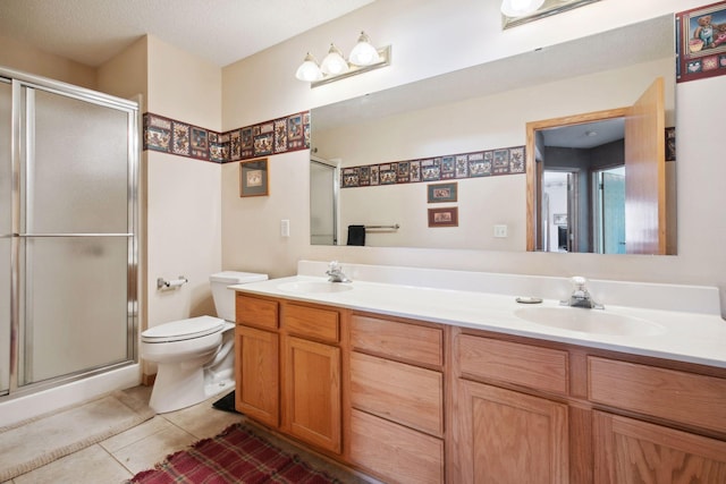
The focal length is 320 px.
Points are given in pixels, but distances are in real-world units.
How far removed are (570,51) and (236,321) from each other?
80.7 inches

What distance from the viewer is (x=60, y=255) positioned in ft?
6.68

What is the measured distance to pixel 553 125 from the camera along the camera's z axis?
141 centimetres

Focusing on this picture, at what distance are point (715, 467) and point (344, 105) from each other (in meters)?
2.08

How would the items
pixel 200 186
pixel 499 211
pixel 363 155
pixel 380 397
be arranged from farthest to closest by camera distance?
pixel 200 186 → pixel 363 155 → pixel 499 211 → pixel 380 397

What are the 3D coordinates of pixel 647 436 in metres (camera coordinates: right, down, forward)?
(0.73, 0.50, 0.83)

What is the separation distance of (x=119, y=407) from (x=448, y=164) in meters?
2.43

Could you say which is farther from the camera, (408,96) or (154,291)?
(154,291)

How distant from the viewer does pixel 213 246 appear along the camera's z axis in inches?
103

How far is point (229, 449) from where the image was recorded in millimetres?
1589

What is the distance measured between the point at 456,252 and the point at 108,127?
7.95ft

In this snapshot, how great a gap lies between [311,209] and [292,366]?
1.03 metres

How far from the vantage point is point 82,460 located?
4.99 ft

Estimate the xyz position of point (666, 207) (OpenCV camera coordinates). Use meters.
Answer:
(1.15, -0.13, 1.22)

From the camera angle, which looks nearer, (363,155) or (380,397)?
(380,397)

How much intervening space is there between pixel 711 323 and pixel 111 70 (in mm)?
3818

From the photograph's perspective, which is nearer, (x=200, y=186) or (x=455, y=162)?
(x=455, y=162)

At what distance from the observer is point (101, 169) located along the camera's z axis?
7.11 ft

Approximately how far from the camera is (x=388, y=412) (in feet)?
4.08

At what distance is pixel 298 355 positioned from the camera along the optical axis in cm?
149

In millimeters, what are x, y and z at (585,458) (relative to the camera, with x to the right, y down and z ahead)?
(627, 610, 907)

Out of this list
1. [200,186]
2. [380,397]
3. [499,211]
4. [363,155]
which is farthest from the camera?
[200,186]

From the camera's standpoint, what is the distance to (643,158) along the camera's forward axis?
4.14ft
